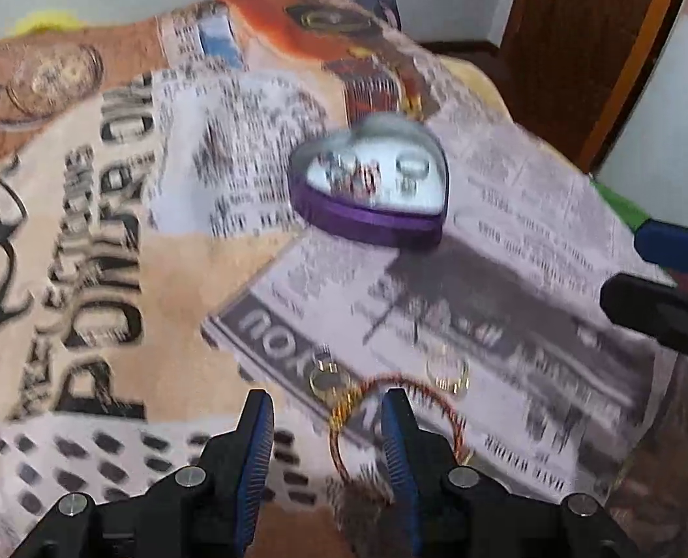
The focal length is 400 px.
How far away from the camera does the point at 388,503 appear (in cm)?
14.1

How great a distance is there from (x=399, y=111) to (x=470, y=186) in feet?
0.395

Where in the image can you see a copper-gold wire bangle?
[338,418]

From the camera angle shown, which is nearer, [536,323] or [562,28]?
[536,323]

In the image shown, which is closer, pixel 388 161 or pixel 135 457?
pixel 135 457

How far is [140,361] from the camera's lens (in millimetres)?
153

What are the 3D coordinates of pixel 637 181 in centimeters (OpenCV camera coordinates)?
(90.7, -31.3, 97.1)

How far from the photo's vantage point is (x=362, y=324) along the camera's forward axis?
0.656ft

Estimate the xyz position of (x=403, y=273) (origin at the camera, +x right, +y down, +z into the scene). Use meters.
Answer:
(0.033, -0.003, 0.223)

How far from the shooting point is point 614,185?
1.058 meters

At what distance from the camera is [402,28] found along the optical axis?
1.546 meters

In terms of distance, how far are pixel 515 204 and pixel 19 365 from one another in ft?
1.024

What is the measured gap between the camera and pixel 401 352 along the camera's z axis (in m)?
0.189

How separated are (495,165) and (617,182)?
1.095 m

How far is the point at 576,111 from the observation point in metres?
1.574

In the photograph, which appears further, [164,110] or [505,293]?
[164,110]

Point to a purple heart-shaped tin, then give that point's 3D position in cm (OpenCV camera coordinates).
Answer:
(372, 188), at (1.7, -5.4, 23.3)

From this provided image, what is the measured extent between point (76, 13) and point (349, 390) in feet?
4.370

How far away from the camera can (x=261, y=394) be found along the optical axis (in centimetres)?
11.0
